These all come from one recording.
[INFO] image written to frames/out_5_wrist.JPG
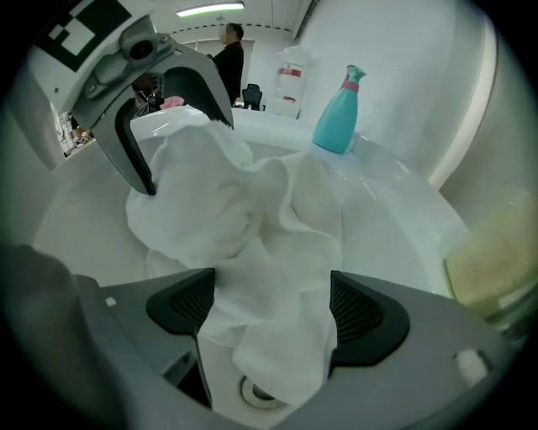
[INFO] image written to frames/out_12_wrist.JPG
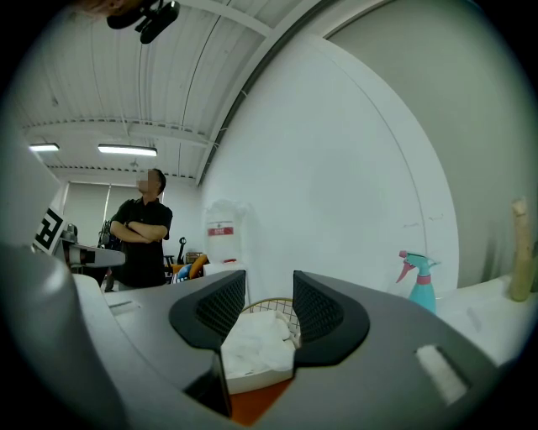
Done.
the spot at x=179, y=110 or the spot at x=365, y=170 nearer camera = The spot at x=365, y=170
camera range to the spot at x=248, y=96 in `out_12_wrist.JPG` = 1.251m
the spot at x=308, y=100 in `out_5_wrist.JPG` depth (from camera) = 0.705m
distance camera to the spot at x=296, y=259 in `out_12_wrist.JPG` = 0.528m
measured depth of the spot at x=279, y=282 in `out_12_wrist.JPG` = 0.593m
